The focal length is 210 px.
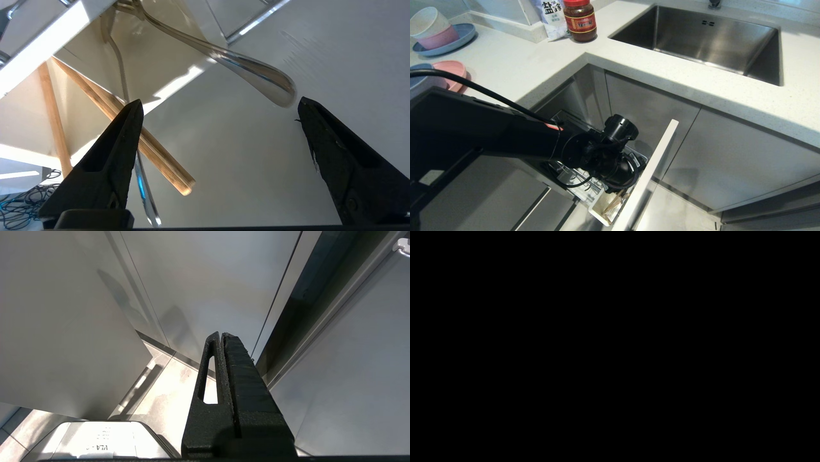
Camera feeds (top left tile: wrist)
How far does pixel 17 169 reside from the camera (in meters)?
0.523

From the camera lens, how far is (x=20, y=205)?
2.721ft

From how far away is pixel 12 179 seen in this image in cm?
54.9
